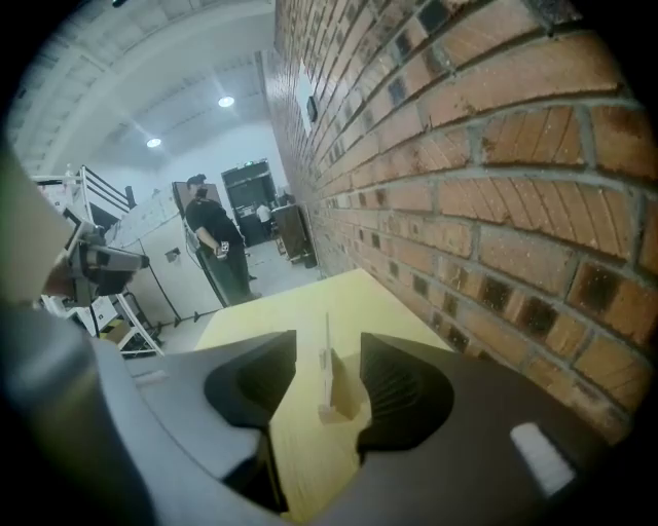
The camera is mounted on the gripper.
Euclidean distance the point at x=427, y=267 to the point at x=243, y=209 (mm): 5692
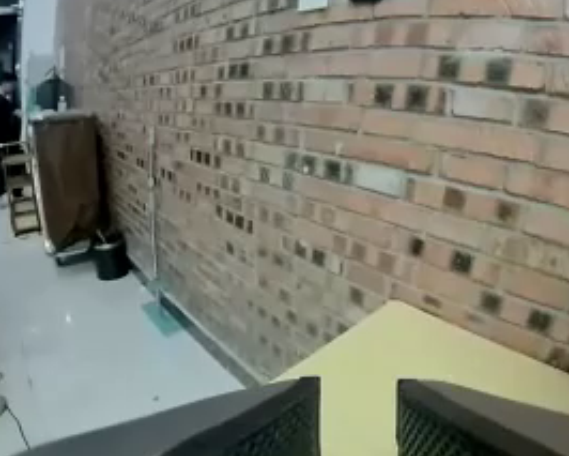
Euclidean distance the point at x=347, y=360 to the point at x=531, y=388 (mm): 323
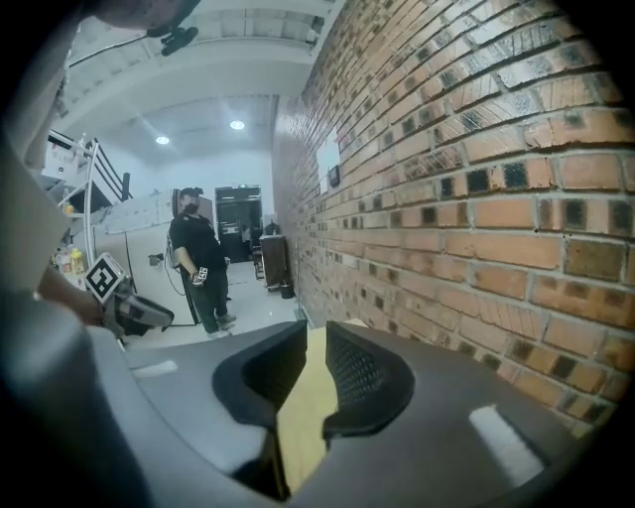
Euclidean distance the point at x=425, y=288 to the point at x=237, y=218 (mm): 5585
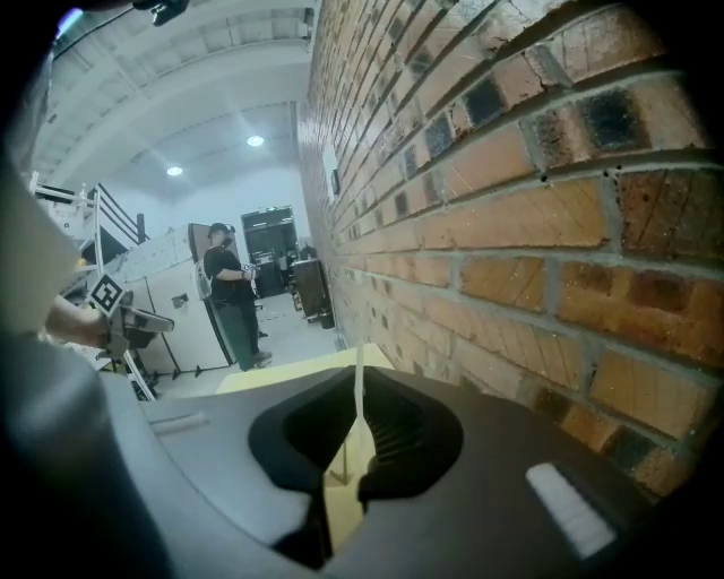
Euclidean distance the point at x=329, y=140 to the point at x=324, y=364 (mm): 945
